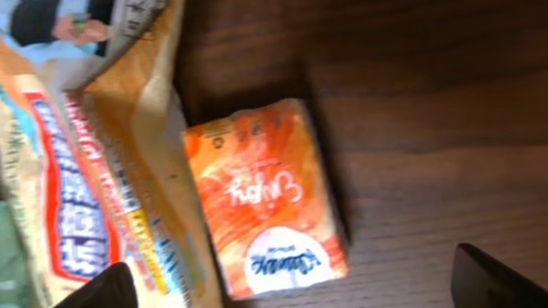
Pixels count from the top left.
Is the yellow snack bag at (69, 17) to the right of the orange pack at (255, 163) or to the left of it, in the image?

left

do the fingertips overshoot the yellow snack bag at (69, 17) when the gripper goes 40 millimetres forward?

No.

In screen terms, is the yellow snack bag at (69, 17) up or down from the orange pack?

up

